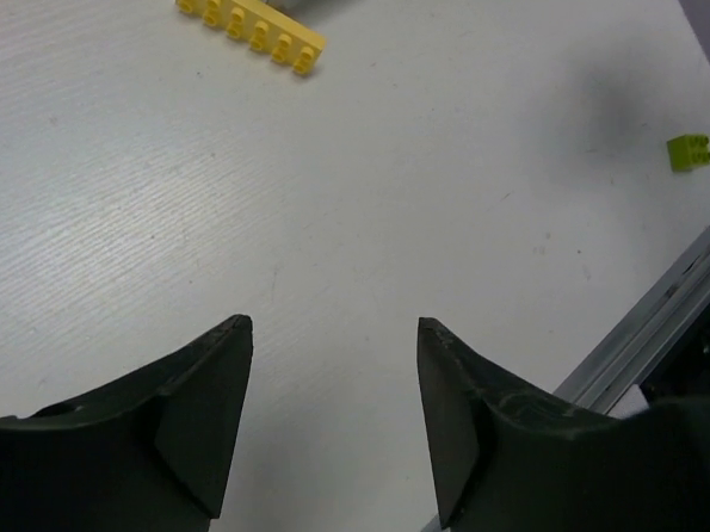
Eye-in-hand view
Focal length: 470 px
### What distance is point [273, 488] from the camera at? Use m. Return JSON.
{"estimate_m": 0.290}

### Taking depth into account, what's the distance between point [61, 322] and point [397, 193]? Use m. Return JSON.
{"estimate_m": 0.232}

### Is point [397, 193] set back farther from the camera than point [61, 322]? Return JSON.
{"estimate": true}

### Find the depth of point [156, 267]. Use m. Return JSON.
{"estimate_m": 0.278}

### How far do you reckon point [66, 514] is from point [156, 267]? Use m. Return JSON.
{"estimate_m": 0.236}

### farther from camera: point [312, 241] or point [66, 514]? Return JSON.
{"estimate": "point [312, 241]"}

